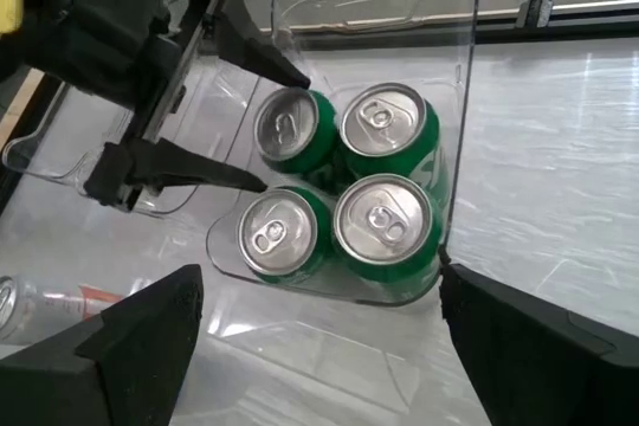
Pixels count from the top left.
### If you spun the picture half a turn, which of the silver-topped can @ column 391, row 120 or the green can @ column 275, row 260 would sit higher in the frame?
the green can

### From the camera's spot, on which side of the green can @ column 275, row 260 should I tell someone to look for the silver-topped can @ column 391, row 120, right or left?
right

### Sweeping the silver-topped can @ column 391, row 120 farther from the green can @ column 275, row 260: fingers go on which side of the silver-topped can @ column 391, row 120, left or right, in the camera view?
left

